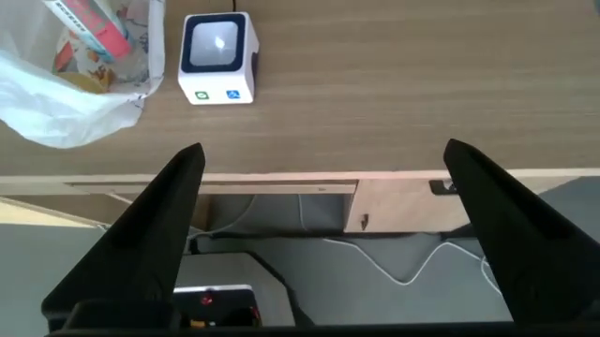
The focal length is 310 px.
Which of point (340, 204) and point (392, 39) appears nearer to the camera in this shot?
point (392, 39)

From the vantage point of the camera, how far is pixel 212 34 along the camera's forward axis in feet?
1.37

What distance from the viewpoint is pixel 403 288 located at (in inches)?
40.03

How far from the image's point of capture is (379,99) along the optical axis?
17.12 inches

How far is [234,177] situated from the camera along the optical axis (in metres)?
0.42

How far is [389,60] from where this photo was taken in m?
0.46

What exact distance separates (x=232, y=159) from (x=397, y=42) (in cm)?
30.6

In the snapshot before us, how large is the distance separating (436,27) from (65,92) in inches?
19.96

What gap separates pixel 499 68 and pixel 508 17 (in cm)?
10.2

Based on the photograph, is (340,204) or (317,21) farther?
(340,204)

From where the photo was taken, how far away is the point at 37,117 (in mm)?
334

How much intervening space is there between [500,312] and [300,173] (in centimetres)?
97.1

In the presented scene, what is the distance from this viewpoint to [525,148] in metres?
0.40

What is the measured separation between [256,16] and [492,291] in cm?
107.9

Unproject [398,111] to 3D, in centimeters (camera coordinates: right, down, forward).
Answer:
(13.8, -8.1, 42.6)

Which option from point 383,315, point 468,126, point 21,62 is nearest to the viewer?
point 21,62

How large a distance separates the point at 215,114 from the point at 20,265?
127.3 cm

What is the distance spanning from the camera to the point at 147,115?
455 millimetres

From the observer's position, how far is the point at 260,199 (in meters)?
1.16

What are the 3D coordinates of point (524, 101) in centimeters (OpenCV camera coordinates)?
(31.0, -9.4, 41.9)

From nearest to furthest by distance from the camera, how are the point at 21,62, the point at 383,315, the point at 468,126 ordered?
the point at 21,62 < the point at 468,126 < the point at 383,315

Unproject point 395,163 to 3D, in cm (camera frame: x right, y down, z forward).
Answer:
(12.5, -0.8, 39.9)

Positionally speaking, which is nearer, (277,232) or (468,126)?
(468,126)
